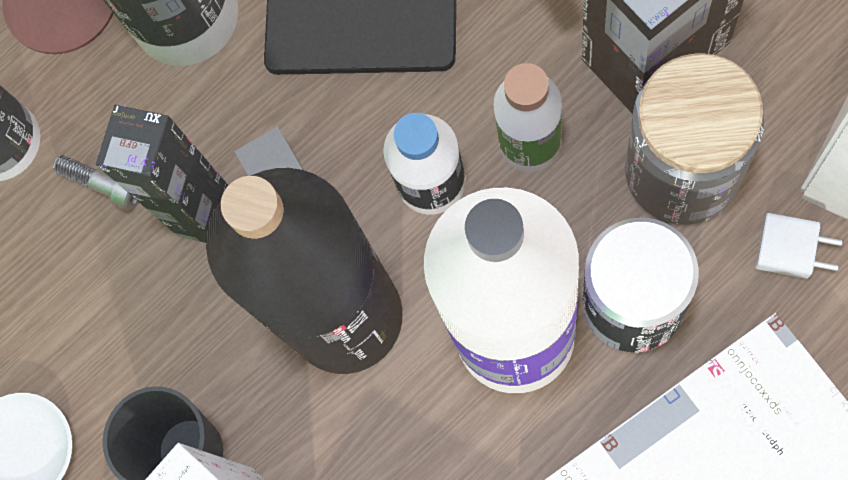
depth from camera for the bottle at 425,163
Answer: Roughly 907mm.
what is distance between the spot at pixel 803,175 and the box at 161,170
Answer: Roughly 470mm.
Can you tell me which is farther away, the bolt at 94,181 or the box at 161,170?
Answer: The bolt.
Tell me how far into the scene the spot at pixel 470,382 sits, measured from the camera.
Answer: Roughly 961mm.
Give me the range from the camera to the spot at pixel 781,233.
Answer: Roughly 944mm.
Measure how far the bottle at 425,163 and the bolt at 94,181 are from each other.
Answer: Roughly 275mm.
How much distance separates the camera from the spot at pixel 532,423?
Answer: Roughly 949mm.
